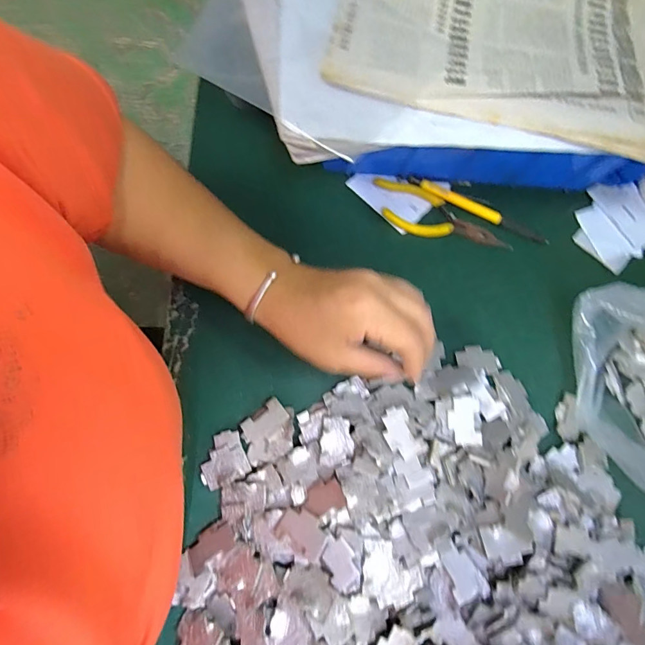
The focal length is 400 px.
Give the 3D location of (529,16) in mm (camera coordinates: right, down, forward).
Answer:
(177, -263, 325)

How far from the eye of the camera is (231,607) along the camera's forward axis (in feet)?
0.966

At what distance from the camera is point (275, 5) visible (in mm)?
311

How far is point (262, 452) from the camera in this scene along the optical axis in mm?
322

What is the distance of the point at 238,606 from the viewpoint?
289 millimetres

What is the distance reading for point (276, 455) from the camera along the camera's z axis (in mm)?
321

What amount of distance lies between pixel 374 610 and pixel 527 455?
0.536 ft

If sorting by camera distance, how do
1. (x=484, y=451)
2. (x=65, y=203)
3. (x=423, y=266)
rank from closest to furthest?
(x=65, y=203)
(x=484, y=451)
(x=423, y=266)

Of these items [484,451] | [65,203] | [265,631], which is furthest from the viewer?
[484,451]

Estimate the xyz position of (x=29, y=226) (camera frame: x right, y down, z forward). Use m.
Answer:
(-0.108, -0.036, 0.146)

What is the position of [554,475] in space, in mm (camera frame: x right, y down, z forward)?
(185, 121, 332)

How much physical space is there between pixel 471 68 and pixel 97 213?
0.961 feet

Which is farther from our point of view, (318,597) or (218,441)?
(218,441)

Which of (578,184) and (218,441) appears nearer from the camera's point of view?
(218,441)

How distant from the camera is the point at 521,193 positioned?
390 mm

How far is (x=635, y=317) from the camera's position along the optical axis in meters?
0.311

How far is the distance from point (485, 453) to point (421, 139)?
243mm

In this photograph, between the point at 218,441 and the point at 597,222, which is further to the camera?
the point at 597,222

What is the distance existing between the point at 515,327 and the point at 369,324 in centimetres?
18.6

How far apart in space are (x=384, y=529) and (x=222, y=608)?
124 mm

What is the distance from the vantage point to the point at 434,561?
30.9 centimetres

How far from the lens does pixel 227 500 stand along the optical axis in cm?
31.2

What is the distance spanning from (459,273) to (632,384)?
0.175m
